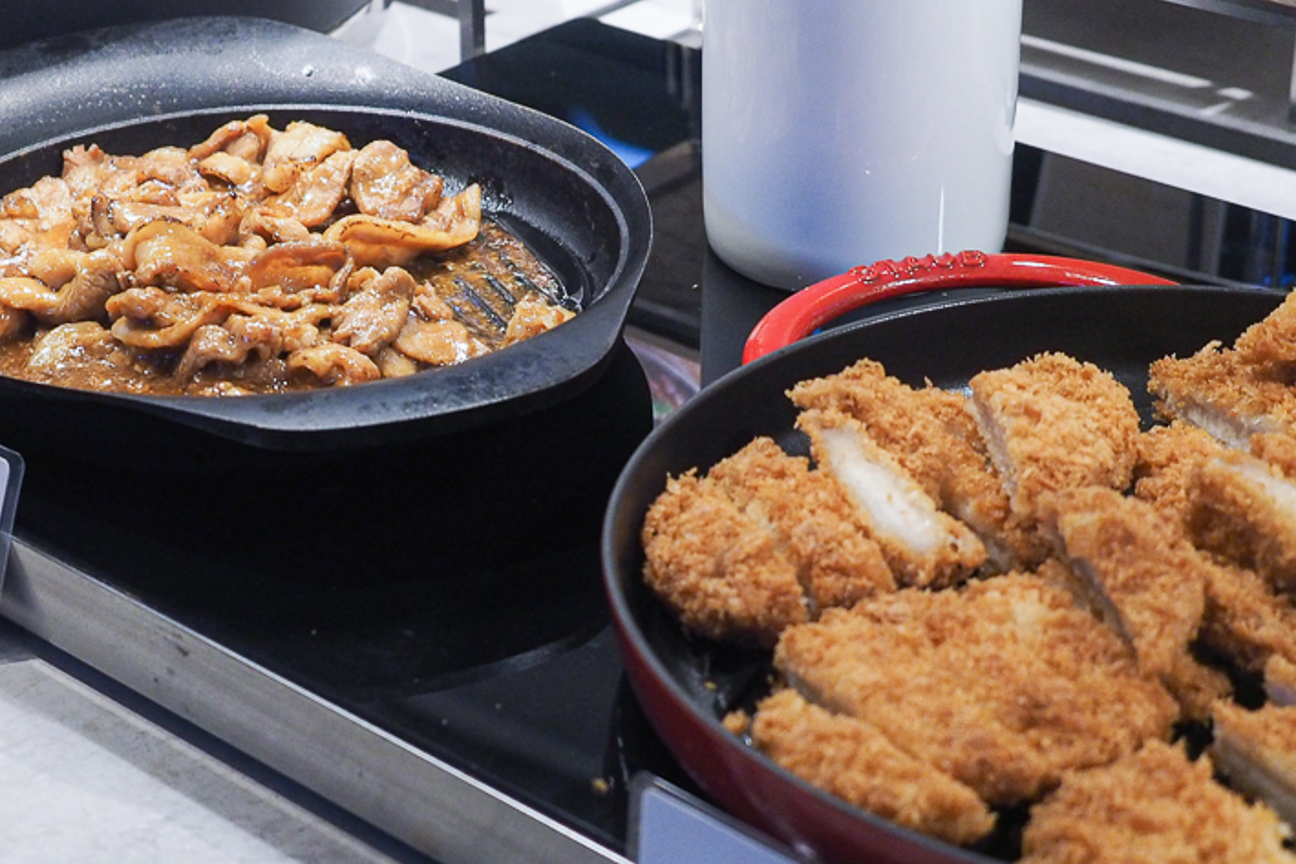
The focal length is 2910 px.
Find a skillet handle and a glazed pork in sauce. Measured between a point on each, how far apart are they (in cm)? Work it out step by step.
Skillet handle: at (924, 276), depth ≈ 96.5 cm
Glazed pork in sauce: at (227, 269), depth ≈ 98.5 cm
Offset across the image ≈ 23.1 cm
Depth offset = 98.5 − 96.5 = 2.0 cm
Distance = √(offset across the image² + depth offset²) = √(23.1² + 2.0²) = 23.2 cm
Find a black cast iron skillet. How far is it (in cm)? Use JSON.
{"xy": [180, 110], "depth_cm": 111.8}
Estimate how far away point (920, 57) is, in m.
0.97
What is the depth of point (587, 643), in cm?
85.1
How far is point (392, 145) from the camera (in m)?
1.07
